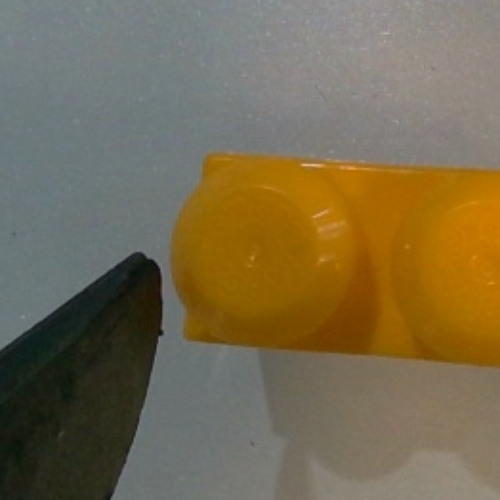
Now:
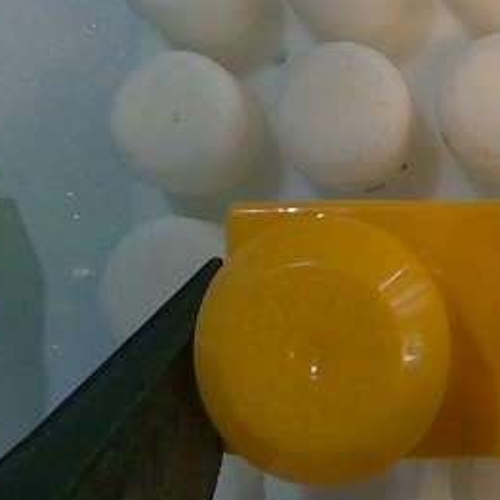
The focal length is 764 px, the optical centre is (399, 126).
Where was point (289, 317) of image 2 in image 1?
moved
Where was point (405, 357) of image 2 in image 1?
moved
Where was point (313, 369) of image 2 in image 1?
moved
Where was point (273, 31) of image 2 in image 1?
out of view
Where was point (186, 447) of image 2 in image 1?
on the gripper
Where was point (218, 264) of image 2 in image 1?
on the gripper
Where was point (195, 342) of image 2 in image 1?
on the gripper
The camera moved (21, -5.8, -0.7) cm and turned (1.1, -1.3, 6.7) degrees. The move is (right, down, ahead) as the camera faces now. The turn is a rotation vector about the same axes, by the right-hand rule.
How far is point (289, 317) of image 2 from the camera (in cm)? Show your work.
Match in image 1: it moved, so can't triangulate
Estimated depth ≈ 7.2 cm
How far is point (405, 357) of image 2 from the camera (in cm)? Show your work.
Match in image 1: it moved, so can't triangulate
Estimated depth ≈ 7.1 cm
